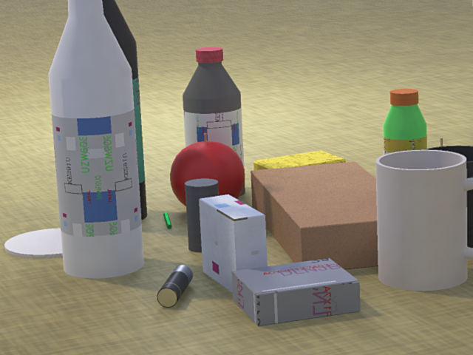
[INFO] the battery at (174, 286) / the box at (230, 237) distance: 6 centimeters.
[INFO] the spot at (93, 202) z-depth: 129 centimeters.
[INFO] depth reading for the battery at (174, 286): 122 centimeters.
[INFO] viewer distance to the spot at (429, 163): 128 centimeters.
[INFO] range the spot at (106, 39) to the spot at (229, 214): 20 centimeters.
[INFO] the box at (230, 237) camera range: 123 centimeters.
